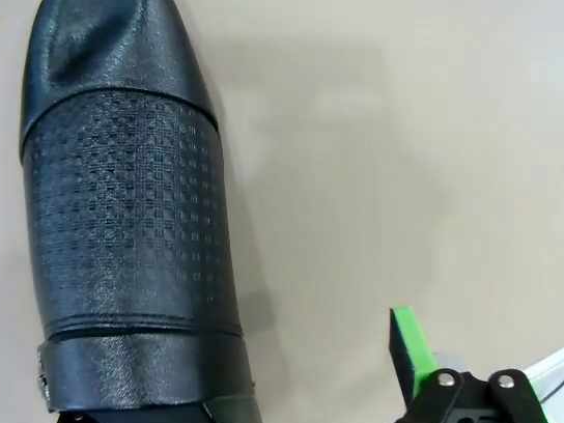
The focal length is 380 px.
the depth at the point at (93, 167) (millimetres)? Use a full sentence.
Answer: Seen from the camera, the point at (93, 167) lies at a depth of 103 mm.
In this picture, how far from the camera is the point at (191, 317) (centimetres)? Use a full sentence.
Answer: The camera sees the point at (191, 317) at a depth of 10.4 cm.
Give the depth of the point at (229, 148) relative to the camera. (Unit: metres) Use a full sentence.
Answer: The point at (229, 148) appears at a camera distance of 0.158 m.
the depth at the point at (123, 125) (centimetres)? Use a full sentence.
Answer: The point at (123, 125) appears at a camera distance of 10.7 cm.
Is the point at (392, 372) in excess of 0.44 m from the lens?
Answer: no
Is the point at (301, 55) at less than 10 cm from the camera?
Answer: no
